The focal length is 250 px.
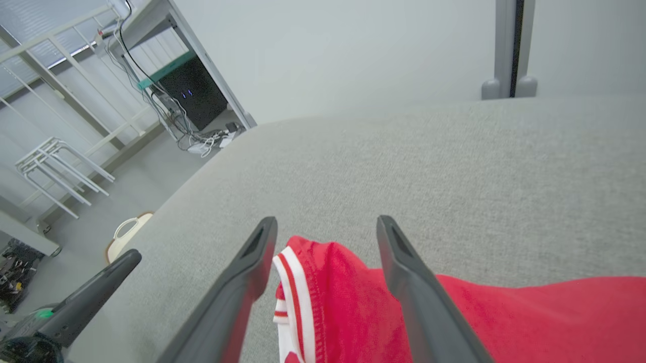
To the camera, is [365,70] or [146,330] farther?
[365,70]

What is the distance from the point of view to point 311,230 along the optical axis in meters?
0.28

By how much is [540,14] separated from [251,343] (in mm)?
734

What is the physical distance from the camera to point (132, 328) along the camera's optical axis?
0.30 metres

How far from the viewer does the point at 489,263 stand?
18.5cm

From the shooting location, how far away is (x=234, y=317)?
0.219ft

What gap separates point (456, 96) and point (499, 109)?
398mm

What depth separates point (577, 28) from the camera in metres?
0.44

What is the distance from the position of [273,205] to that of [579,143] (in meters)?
0.34

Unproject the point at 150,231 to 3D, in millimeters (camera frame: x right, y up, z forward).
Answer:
(-312, -53, 450)

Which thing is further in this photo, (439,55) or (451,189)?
(439,55)

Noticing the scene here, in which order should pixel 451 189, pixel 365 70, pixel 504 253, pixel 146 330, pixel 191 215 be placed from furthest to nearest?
pixel 365 70, pixel 191 215, pixel 146 330, pixel 451 189, pixel 504 253

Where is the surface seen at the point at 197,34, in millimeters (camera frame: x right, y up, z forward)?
(-488, 654, 956)

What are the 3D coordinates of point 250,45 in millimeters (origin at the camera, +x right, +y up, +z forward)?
(-255, 554, 875)

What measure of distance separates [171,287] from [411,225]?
0.30 meters

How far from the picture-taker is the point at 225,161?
1.695 ft

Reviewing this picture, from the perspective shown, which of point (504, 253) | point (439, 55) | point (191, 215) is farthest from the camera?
point (439, 55)

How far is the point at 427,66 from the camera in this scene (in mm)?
636

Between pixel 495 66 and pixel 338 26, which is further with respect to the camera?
pixel 338 26

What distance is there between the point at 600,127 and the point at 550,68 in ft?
1.36

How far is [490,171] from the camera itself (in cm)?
24.0

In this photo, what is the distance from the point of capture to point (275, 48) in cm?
82.6

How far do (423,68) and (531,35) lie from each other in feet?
0.74
